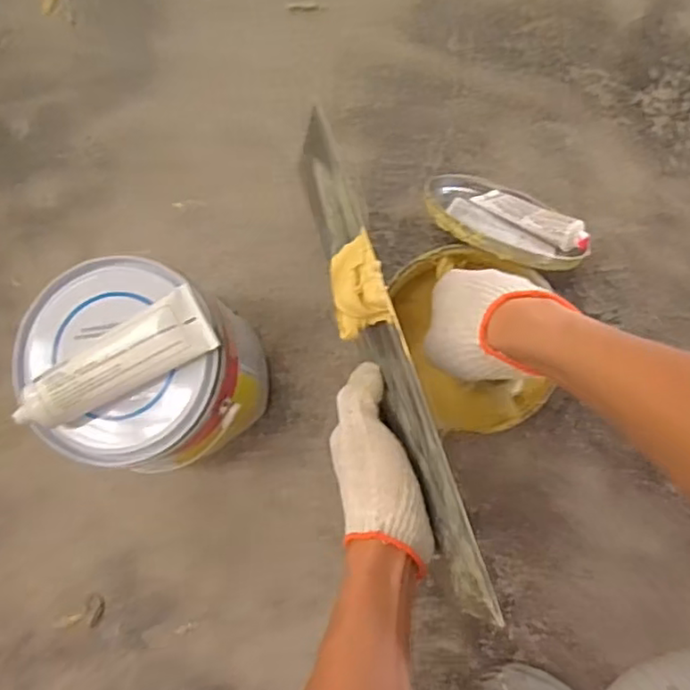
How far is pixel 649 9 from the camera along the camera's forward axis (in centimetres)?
63.9

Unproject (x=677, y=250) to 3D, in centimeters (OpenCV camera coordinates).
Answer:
(31.5, -8.9, 60.9)

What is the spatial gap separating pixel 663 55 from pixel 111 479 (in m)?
0.68

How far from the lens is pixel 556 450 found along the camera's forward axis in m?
0.59

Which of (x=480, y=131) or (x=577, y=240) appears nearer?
(x=577, y=240)

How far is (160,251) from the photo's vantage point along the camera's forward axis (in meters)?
0.65

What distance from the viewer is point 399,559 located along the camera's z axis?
1.305 ft

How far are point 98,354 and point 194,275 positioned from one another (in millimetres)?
207

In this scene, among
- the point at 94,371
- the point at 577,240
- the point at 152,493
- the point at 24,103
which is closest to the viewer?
the point at 94,371

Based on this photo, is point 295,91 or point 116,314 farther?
point 295,91

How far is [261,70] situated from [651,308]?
0.46 metres

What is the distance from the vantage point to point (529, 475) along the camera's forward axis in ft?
1.96

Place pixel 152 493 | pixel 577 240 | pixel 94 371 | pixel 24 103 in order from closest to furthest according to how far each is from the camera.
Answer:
pixel 94 371 < pixel 577 240 < pixel 152 493 < pixel 24 103

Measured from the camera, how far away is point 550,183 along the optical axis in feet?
2.05

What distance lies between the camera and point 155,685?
59.5 centimetres

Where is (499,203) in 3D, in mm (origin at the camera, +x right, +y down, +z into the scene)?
(142, -130, 590)

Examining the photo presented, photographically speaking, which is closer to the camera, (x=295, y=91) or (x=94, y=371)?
(x=94, y=371)

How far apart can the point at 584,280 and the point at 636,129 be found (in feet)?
0.52

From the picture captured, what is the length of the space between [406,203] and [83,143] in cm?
34.0

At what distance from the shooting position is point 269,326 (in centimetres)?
62.5

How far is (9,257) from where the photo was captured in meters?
0.65

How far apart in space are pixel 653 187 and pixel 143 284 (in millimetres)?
482

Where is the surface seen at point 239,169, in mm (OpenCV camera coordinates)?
(-108, -179, 656)
